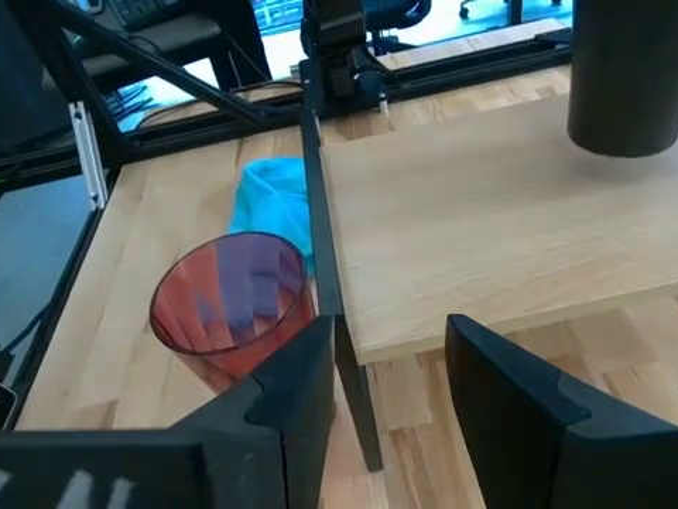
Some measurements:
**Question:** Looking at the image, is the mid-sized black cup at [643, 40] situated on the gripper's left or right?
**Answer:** Right.

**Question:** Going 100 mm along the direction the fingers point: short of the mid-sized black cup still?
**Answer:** Yep.

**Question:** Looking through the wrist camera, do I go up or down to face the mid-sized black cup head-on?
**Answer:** Up.

